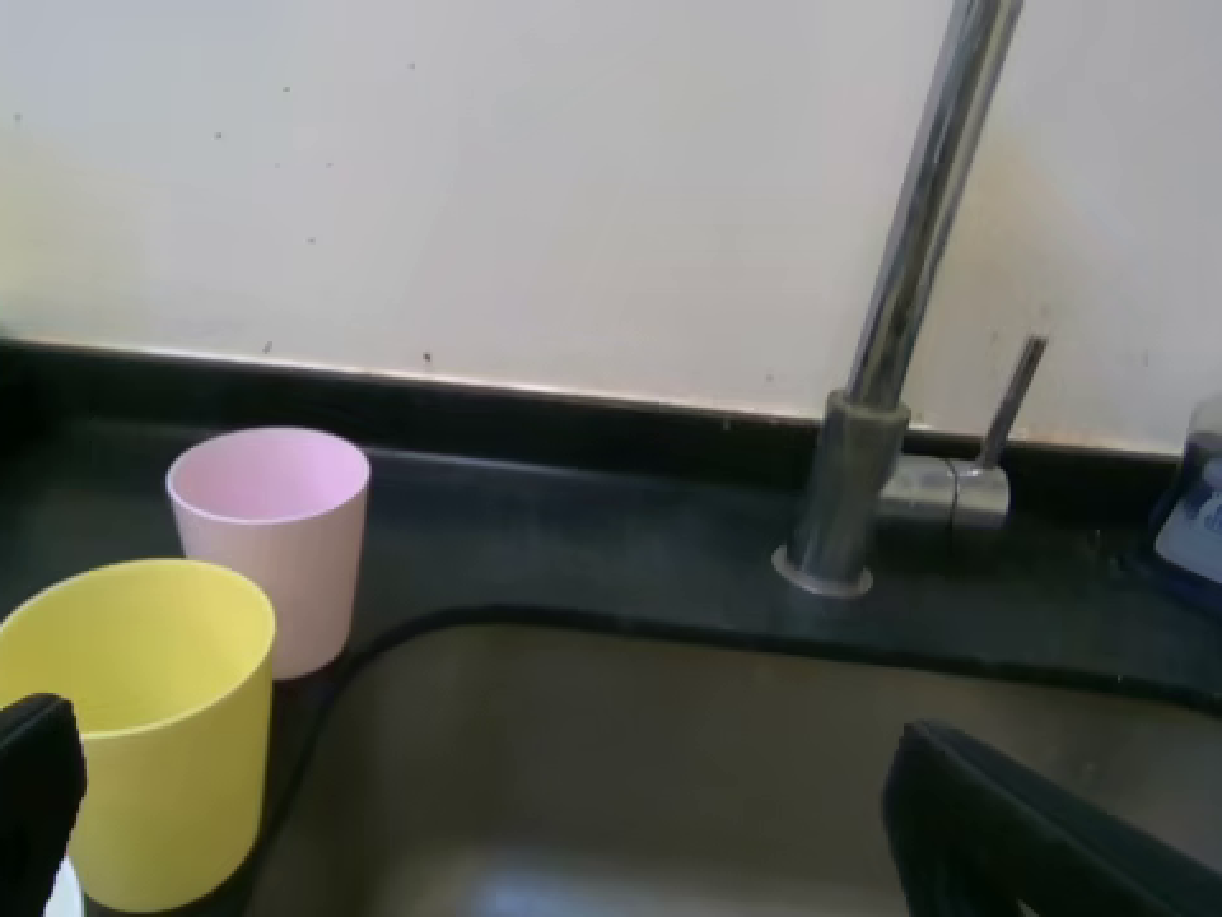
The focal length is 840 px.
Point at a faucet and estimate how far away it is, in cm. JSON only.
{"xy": [905, 304], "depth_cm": 35.4}
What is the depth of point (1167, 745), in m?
0.344
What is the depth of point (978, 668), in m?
0.368
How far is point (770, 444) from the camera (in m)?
0.490
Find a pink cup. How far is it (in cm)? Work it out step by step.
Location: (268, 533)
Opposite edges: (182, 542), (357, 560)
Apparent size = sqrt((357 - 182)^2 + (560 - 542)^2) = 176 px
Physical size: about 6.5 cm
Distance from the camera = focal length * physical size / apparent size = 840 * 6.5 / 176 = 31.0 cm
